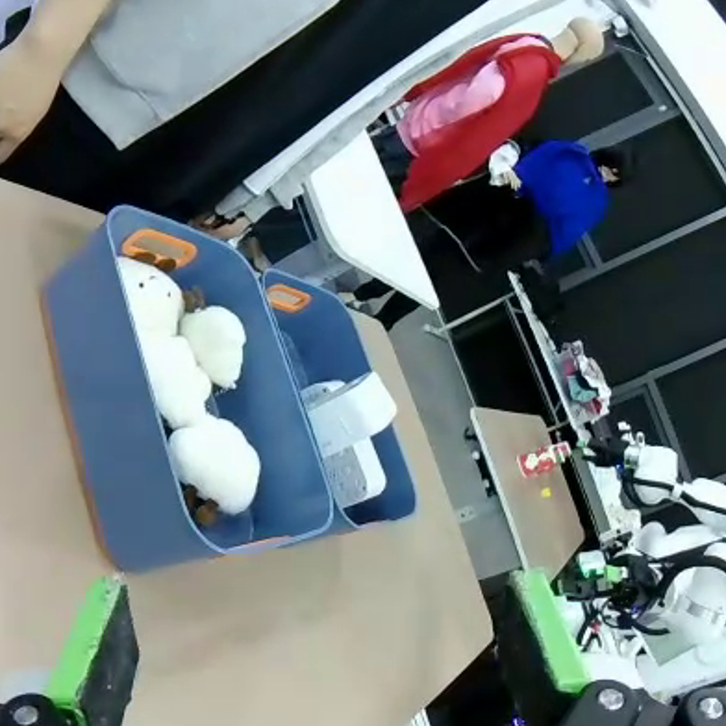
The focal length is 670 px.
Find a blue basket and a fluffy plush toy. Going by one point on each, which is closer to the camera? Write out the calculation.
Blue basket: at (147, 530), depth ≈ 43.9 cm
Fluffy plush toy: at (213, 328), depth ≈ 58.8 cm
Compare the depths: 43.9 < 58.8
Closer: blue basket
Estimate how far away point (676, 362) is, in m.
4.02
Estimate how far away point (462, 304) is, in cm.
511.3
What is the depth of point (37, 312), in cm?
50.3
